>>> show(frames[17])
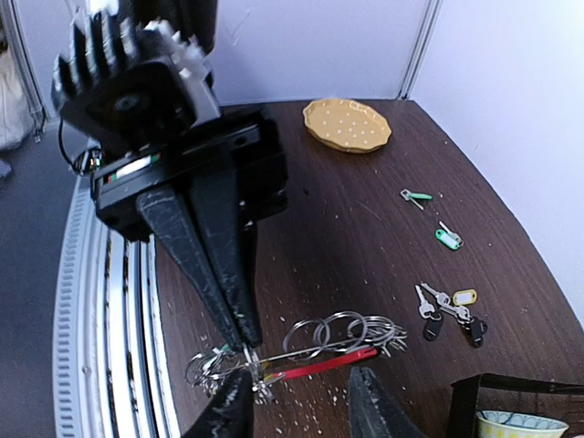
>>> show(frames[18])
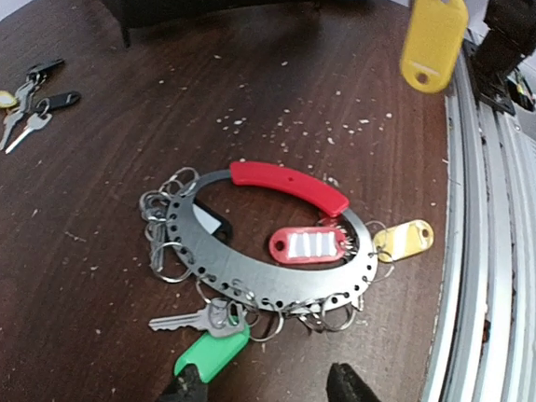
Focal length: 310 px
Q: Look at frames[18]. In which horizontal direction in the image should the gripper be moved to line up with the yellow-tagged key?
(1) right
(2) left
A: (2) left
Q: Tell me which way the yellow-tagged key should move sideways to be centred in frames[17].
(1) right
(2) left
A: (2) left
